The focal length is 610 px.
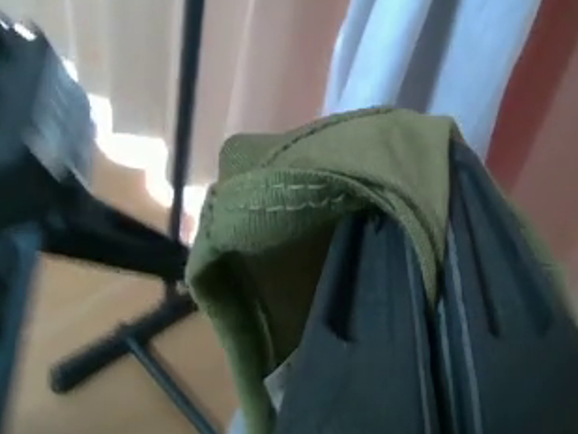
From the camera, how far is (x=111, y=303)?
1009 mm

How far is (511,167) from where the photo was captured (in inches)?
25.61

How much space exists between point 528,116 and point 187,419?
62.6cm

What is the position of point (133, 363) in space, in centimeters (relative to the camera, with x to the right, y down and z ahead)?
(-22.2, 21.6, 94.6)

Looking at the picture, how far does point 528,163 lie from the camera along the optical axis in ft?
2.096

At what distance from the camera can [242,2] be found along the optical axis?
2.580 feet

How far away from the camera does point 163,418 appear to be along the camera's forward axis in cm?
89.5

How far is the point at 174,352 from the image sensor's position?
38.08 inches

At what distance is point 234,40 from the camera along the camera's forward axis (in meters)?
0.832

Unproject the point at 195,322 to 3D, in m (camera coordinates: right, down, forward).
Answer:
(-0.143, 0.169, 1.012)

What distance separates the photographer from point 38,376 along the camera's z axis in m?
0.915

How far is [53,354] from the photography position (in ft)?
3.077

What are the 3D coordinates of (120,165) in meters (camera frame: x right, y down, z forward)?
(-0.318, -0.101, 1.224)
